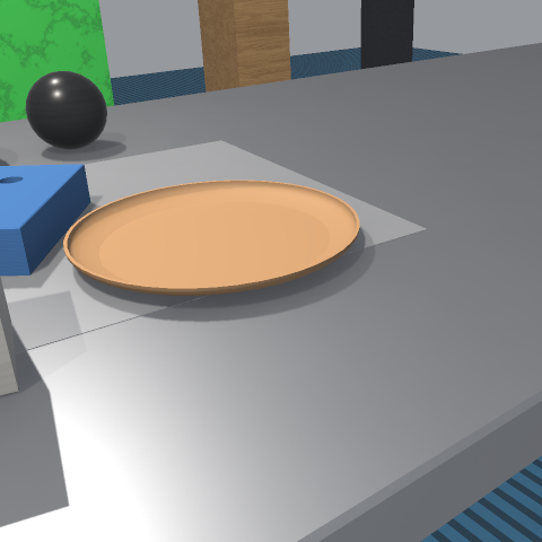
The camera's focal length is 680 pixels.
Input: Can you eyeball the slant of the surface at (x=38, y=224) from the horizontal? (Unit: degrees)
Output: 90
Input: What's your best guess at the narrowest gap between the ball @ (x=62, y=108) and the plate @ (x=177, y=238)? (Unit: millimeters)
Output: 139
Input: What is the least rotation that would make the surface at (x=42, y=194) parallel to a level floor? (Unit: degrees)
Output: 1
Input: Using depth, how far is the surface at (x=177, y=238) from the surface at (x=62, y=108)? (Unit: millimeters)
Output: 202
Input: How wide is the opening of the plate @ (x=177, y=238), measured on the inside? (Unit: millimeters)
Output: 140
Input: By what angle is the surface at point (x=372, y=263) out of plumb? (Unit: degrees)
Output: 90
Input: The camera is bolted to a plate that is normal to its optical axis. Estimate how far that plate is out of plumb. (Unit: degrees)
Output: 25
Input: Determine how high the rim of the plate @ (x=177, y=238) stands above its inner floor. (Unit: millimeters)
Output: 8
